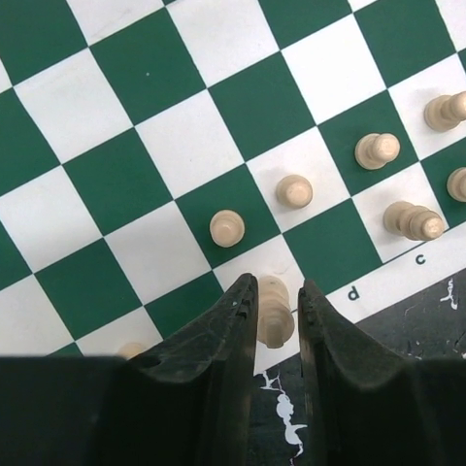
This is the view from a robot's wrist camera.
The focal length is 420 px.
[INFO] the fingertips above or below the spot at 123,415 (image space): above
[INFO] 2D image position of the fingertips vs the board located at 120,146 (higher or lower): lower
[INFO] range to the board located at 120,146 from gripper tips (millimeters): 99
